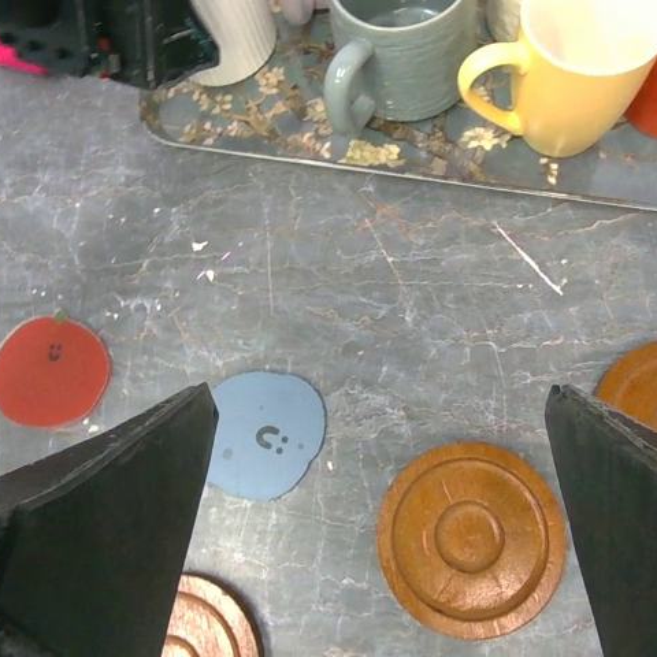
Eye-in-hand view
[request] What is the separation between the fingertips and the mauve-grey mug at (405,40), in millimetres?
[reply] Approximately 282 mm
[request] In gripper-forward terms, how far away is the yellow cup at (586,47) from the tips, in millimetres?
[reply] Approximately 259 mm
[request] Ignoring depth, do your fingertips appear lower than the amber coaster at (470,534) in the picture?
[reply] No
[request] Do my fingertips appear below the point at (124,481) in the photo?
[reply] No
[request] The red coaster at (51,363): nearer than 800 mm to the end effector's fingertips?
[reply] Yes
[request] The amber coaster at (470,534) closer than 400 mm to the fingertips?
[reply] Yes
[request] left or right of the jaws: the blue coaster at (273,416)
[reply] Left
